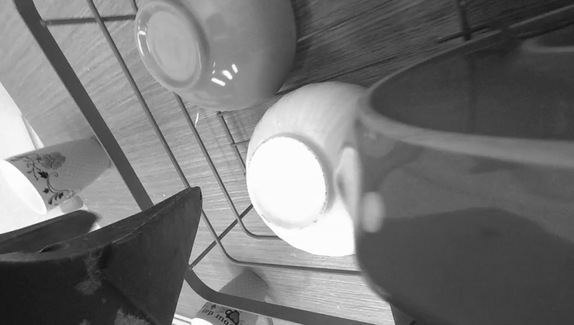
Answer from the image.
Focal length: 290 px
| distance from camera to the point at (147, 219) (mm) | 101 |
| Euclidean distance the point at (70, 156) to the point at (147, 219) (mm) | 385 |
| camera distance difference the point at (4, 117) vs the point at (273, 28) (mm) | 393 |
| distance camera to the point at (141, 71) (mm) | 317 |
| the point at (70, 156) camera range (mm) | 394 |
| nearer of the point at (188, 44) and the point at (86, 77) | point at (188, 44) |
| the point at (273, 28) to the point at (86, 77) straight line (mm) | 325 |
